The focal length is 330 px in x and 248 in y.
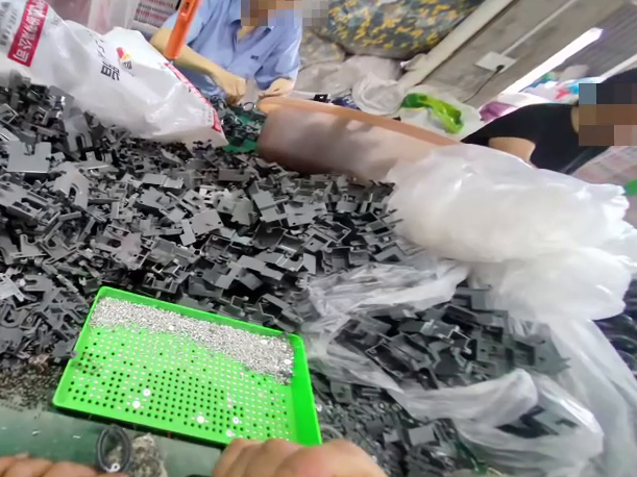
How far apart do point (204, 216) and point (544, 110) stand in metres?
1.20

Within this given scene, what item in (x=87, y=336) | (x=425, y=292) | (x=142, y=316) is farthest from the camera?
(x=425, y=292)

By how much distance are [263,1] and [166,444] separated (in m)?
1.17

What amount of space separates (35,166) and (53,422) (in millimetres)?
309

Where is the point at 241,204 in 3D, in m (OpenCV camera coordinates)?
(-0.082, -0.054, 0.406)

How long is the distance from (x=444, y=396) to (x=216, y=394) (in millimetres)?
262

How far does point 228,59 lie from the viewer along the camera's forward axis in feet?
3.39

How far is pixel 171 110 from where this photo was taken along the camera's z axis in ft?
1.84

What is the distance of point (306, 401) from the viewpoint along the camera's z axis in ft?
1.24

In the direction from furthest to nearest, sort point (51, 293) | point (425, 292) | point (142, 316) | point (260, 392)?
point (425, 292)
point (260, 392)
point (142, 316)
point (51, 293)

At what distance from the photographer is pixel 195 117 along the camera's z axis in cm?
59.5

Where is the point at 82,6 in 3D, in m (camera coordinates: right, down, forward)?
(-1.027, -1.534, 1.274)

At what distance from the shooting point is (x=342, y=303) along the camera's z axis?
44.8 centimetres

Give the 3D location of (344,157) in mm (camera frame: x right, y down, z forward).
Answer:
(37, -173, 620)

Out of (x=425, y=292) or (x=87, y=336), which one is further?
(x=425, y=292)

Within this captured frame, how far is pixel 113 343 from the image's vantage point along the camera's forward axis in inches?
11.57

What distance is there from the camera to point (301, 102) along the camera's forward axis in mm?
604

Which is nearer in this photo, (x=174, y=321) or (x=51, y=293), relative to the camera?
(x=51, y=293)

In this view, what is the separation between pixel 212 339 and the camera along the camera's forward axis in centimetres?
37.2

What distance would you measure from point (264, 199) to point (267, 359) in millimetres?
239

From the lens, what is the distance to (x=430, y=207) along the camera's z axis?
539mm

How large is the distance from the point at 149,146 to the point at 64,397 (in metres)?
0.48
